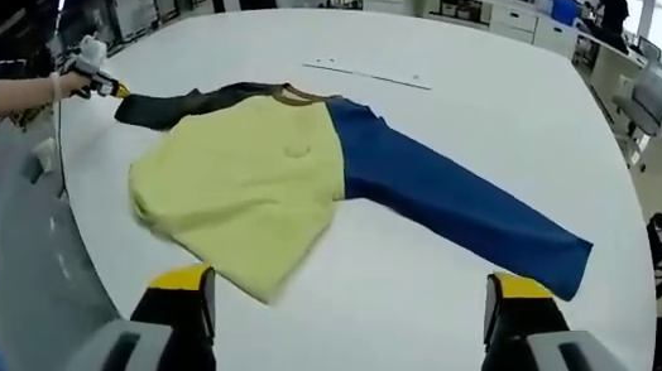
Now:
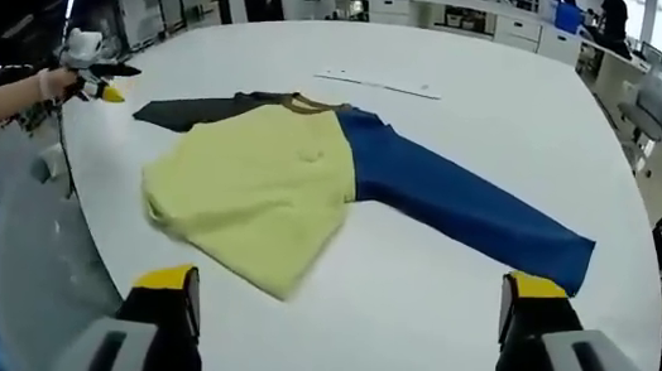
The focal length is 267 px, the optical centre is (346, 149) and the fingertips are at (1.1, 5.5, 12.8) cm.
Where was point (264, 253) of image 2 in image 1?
[250, 253]
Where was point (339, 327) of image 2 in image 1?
[325, 330]
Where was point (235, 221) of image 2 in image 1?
[221, 219]
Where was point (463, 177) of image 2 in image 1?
[457, 173]
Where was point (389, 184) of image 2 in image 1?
[380, 181]
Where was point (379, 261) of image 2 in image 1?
[368, 262]
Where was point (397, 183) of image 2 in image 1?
[388, 180]
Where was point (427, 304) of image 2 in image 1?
[416, 306]
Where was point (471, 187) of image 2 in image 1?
[465, 184]
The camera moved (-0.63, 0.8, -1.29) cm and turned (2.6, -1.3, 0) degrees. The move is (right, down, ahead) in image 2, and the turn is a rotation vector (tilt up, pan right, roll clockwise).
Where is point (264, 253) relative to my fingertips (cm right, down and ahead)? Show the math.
In image 1: (250, 253)
Lens distortion: too large to triangulate
Estimated depth ≈ 25.0 cm
Right of the camera ≈ -8.3 cm
Down from the camera ≈ 10.7 cm
Offset = (right, down, depth) − fingertips = (-8.3, 10.7, 25.0) − (1.1, 5.5, 12.8) = (-9.4, 5.2, 12.2) cm
Would the fingertips close on that exact spot? no
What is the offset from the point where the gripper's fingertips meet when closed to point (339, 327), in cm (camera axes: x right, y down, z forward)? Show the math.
In image 1: (325, 330)
Lens distortion: too large to triangulate
Estimated depth ≈ 19.5 cm
Right of the camera ≈ -0.6 cm
Down from the camera ≈ 15.5 cm
Offset = (right, down, depth) − fingertips = (-0.6, 15.5, 19.5) − (1.1, 5.5, 12.8) = (-1.7, 10.0, 6.7) cm
Would the fingertips close on that exact spot? no
